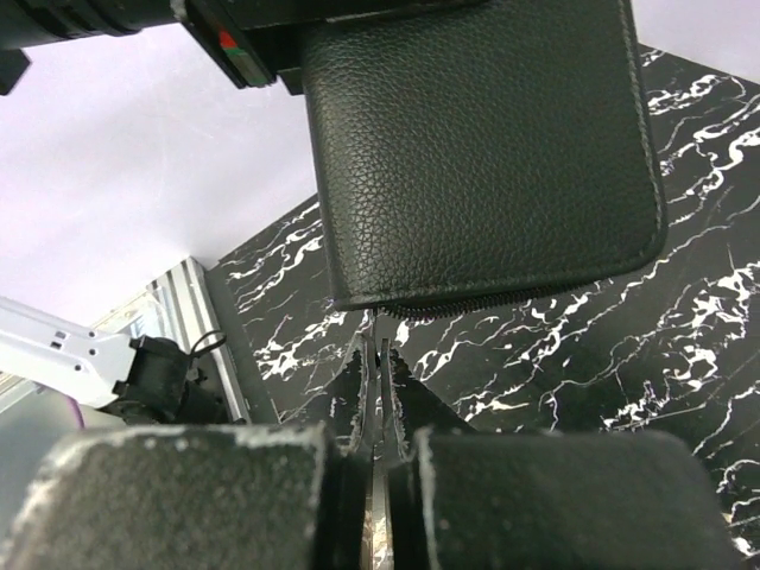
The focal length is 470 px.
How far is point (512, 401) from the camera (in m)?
0.455
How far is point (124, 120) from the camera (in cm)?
60.3
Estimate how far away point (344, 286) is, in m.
0.137
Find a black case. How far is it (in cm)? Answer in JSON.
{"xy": [489, 171], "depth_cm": 13.4}
